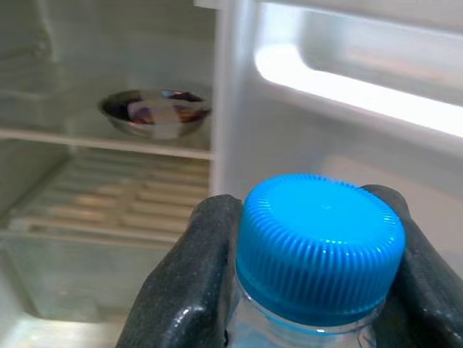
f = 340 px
The depth of the metal bowl at (112, 106) is 50.9 centimeters.
The depth of the blue ribbed cap at (319, 253) is 5.8 centimeters.
The blue ribbed cap at (319, 253) measures 3.1 centimeters across.
The straight-line distance between the metal bowl at (112, 106) and the blue ribbed cap at (319, 253) is 52.7 centimeters.
